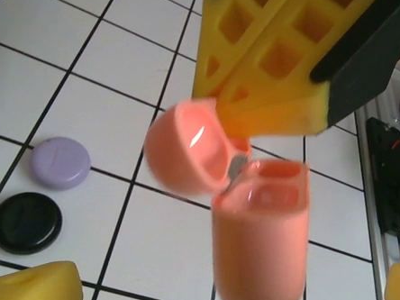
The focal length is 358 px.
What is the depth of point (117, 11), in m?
0.455
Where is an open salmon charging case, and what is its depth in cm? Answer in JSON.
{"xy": [259, 239], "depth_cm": 7.0}
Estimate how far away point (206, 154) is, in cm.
8.0
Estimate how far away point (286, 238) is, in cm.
7.1
